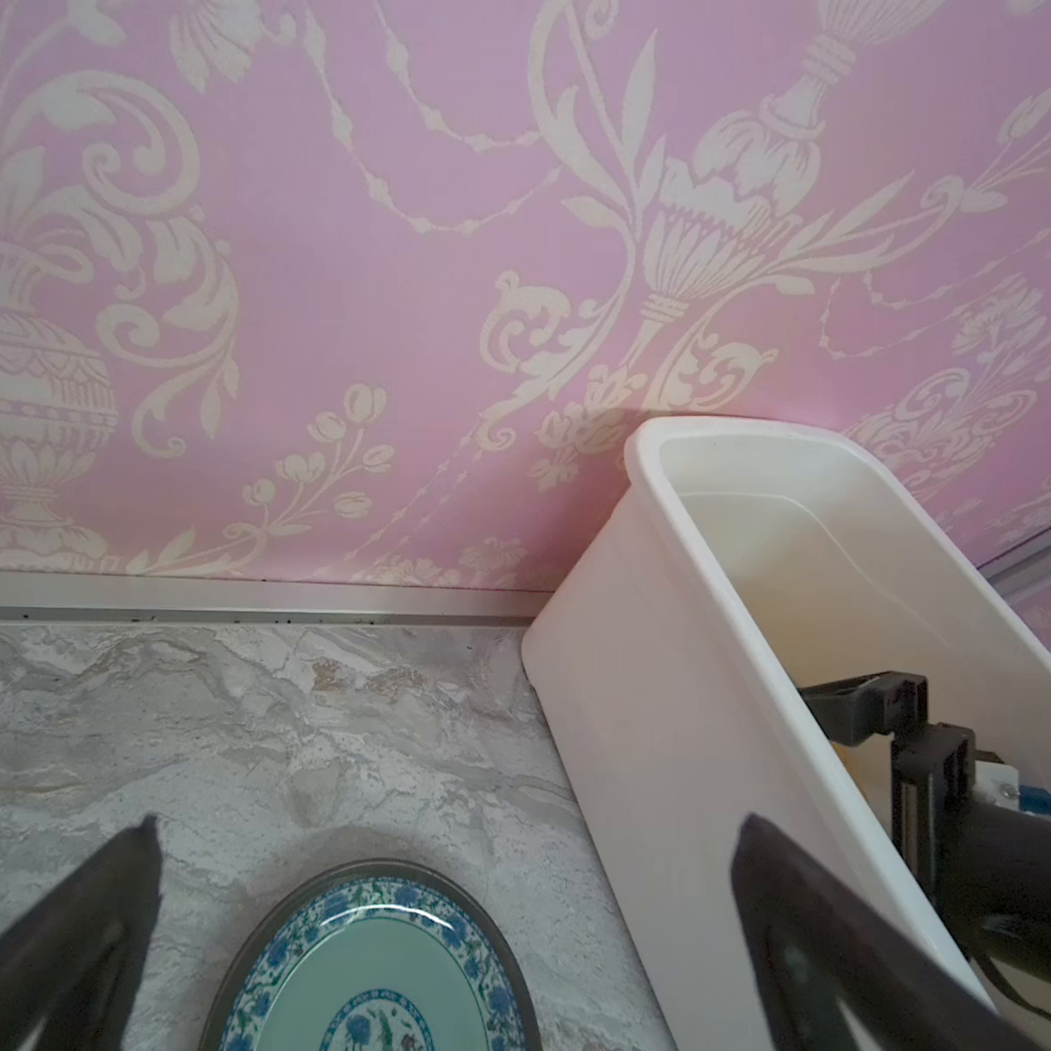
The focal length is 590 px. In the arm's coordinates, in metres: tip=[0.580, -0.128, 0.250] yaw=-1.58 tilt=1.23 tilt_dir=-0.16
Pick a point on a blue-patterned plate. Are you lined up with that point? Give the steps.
Blue-patterned plate: at (377, 973)
Where the gripper would land if lowered straight down: (239, 1004)
Offset right in the image ≈ 0.061 m
Offset up in the image ≈ 0.013 m
Image right, in the arm's axes = (cos(yaw), sin(yaw)) = (cos(-1.58), sin(-1.58)) = (-0.009, -1.000)
Image up, in the arm's axes = (-sin(yaw), cos(yaw)) = (1.000, -0.009)
Move = offset right * image right + offset up * image up = 0.061 * (-0.009, -1.000) + 0.013 * (1.000, -0.009) = (0.012, -0.061) m
Target = tip + move = (0.580, -0.128) + (0.012, -0.061) = (0.592, -0.189) m
Length of the move = sqrt(0.012^2 + (-0.061)^2) = 0.062 m
Lined up (within 0.02 m)? 0.062 >= 0.02, so no
